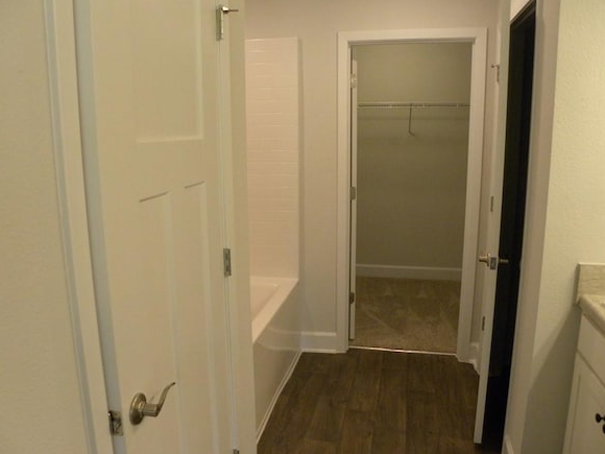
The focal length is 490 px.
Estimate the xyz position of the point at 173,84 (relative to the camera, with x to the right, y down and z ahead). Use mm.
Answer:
(-312, -346, 1181)

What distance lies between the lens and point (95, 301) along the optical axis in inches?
34.5

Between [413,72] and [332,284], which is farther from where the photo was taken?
[413,72]

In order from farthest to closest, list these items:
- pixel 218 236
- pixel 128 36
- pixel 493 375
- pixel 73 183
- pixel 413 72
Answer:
pixel 413 72 > pixel 493 375 > pixel 218 236 > pixel 128 36 > pixel 73 183

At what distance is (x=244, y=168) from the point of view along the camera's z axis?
1.76 metres

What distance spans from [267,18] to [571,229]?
2.23 m

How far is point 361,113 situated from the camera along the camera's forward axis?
4.79 m

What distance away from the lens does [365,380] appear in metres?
3.03

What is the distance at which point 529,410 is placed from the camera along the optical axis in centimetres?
192

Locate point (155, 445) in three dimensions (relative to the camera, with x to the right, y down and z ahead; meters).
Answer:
(-0.34, 0.50, 1.12)

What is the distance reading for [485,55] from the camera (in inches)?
116

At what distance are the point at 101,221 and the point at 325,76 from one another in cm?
248

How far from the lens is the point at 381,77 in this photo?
4674mm

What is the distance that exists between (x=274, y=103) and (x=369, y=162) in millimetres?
1932

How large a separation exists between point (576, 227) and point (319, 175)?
1.74 meters

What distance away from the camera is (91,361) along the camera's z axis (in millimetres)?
858

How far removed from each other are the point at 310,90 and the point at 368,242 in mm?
2266

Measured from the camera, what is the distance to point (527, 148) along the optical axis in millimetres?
2716

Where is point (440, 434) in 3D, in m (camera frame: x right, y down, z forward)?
(0.69, 1.04, 2.47)

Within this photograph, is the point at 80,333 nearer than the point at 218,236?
Yes

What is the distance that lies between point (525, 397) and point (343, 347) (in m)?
1.58

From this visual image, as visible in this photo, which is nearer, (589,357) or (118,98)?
(118,98)

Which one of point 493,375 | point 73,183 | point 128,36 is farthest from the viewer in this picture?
point 493,375
